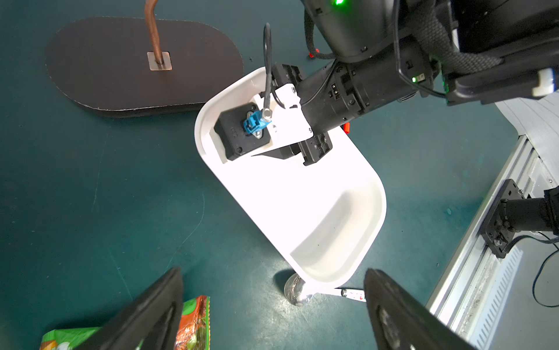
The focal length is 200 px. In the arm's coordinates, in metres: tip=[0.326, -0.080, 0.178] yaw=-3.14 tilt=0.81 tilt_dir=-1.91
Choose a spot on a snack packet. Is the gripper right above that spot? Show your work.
Snack packet: pixel (193, 334)
Spot straight below the gripper: (233, 250)
Offset right in the image ~ -0.037 m
Offset up in the image ~ -0.064 m
Image right, in the arm's axes = (cos(yaw), sin(yaw)) = (cos(-3.14), sin(-3.14)) = (-1.000, -0.002)
Image up, in the arm's axes = (-sin(yaw), cos(yaw)) = (0.002, -1.000)
Move = offset right * image right + offset up * image up = -0.037 * (-1.000, -0.002) + (-0.064) * (0.002, -1.000) = (0.037, 0.064) m
Goal = tip + move = (0.326, -0.080) + (0.037, 0.064) = (0.363, -0.016) m
Length of the move = sqrt(0.037**2 + 0.064**2) = 0.074 m
Lined up (within 0.02 m)? 0.074 >= 0.02, so no
